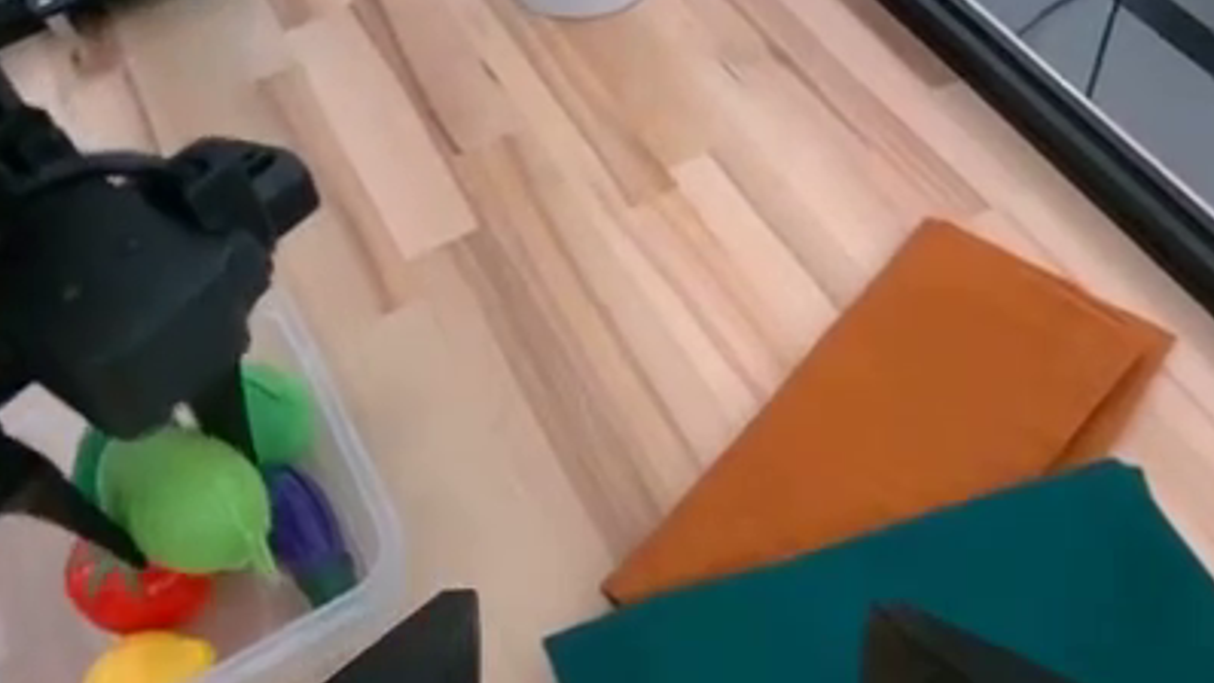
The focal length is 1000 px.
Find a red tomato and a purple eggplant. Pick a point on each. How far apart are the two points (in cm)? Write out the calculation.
Red tomato: pixel (132, 599), depth ≈ 38.1 cm
Purple eggplant: pixel (309, 541), depth ≈ 39.5 cm
Gap across the image ≈ 6.8 cm
Depth gap = 39.5 − 38.1 = 1.4 cm
Total distance = √(gap across the image² + depth gap²) = √(6.8² + 1.4²) = 6.9 cm
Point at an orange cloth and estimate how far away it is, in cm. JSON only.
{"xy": [965, 388], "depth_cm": 41.1}
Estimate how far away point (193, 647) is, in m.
0.378
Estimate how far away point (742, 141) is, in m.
0.506
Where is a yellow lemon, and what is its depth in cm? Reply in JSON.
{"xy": [154, 663], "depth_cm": 37.0}
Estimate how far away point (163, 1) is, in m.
0.622
